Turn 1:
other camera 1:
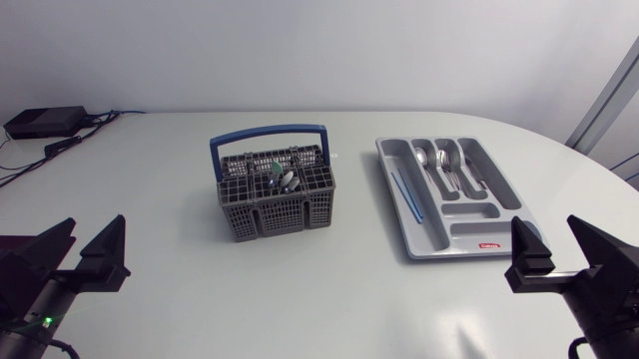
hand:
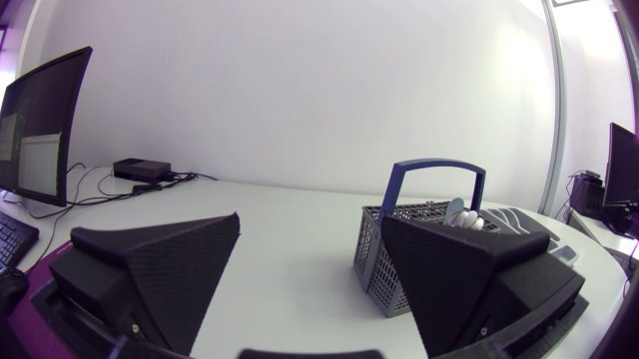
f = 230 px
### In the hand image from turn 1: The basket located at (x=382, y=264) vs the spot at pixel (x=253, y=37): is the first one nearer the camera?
Yes

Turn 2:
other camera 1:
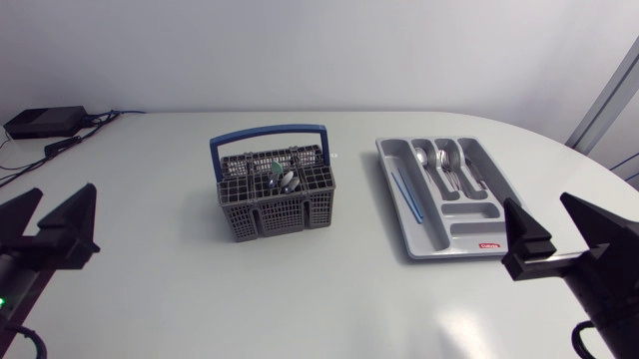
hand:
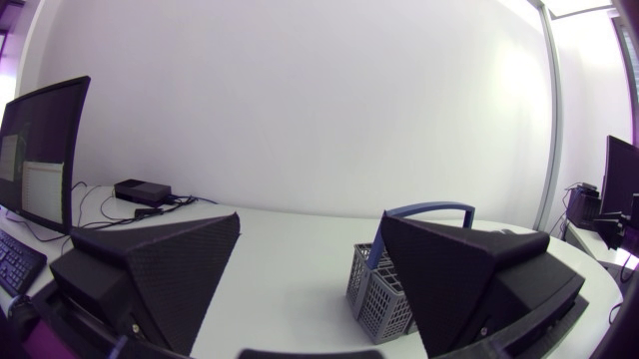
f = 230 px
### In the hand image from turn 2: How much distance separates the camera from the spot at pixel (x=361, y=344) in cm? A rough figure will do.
Somewhere near 26 cm.

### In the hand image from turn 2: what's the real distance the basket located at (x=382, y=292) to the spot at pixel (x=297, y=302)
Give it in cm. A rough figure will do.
It comes to 18 cm.

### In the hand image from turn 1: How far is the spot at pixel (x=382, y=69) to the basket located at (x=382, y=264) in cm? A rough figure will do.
About 68 cm, straight-line.

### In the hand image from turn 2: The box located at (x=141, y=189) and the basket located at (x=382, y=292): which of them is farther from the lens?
The box, it's more distant.

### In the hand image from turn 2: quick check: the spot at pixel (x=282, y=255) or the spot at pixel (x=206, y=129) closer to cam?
The spot at pixel (x=282, y=255), it seems.

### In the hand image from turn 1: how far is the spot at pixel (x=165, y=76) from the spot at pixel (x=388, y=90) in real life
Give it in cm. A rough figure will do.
Around 87 cm.

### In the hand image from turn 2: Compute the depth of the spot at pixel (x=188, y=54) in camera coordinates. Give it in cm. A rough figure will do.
Its depth is about 73 cm.

